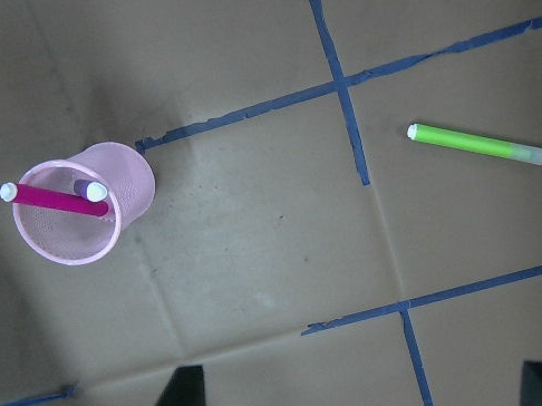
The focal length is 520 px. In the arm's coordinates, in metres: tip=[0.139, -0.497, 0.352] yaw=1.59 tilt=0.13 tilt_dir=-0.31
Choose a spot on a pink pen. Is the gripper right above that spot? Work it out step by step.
Pink pen: pixel (20, 193)
Going straight down, the gripper lands at: (348, 169)
Error right in the image: about -0.257 m
Error up in the image: about 0.006 m (as if seen from straight overhead; perspective puts the point's pixel below the landing spot)
Image right, in the arm's axes = (cos(yaw), sin(yaw)) = (cos(1.59), sin(1.59)) = (-0.019, 1.000)
Image up, in the arm's axes = (-sin(yaw), cos(yaw)) = (-1.000, -0.019)
Move = error right * image right + error up * image up = -0.257 * (-0.019, 1.000) + 0.006 * (-1.000, -0.019) = (-0.001, -0.257) m
New position = tip + move = (0.139, -0.497) + (-0.001, -0.257) = (0.138, -0.754) m
Length of the move = sqrt((-0.001)^2 + (-0.257)^2) = 0.257 m
Lined up (within 0.02 m)? 0.257 >= 0.02, so no
